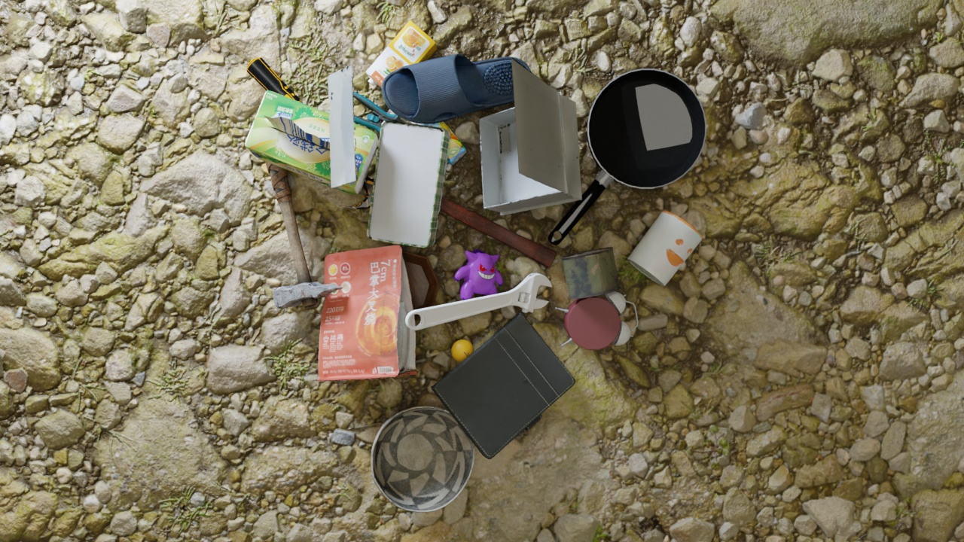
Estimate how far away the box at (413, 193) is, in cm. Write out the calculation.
Opposite edges: (416, 125), (401, 245)
Actual size ≈ 20.4 cm
Size in the image = sqrt((416 - 401)^2 + (245 - 125)^2) = 121 px
Focal length ≈ 690 px
Depth = focal length * actual size / size in the image = 690 * 20.4 / 121 = 116.3 cm
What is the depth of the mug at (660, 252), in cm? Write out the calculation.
Opposite edges: (685, 220), (644, 275)
Actual size ≈ 11.8 cm
Size in the image = sqrt((685 - 644)^2 + (275 - 220)^2) = 69 px
Depth = focal length * actual size / size in the image = 690 * 11.8 / 69 = 118.0 cm
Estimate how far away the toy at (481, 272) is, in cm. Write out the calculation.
Opposite edges: (453, 277), (502, 277)
Actual size ≈ 8.5 cm
Size in the image = 502 - 453 = 49 px
Depth = focal length * actual size / size in the image = 690 * 8.5 / 49 = 119.7 cm
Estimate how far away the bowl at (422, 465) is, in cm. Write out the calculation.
Opposite edges: (422, 406), (422, 512)
Actual size ≈ 18.4 cm
Size in the image = 512 - 406 = 106 px
Depth = focal length * actual size / size in the image = 690 * 18.4 / 106 = 119.8 cm
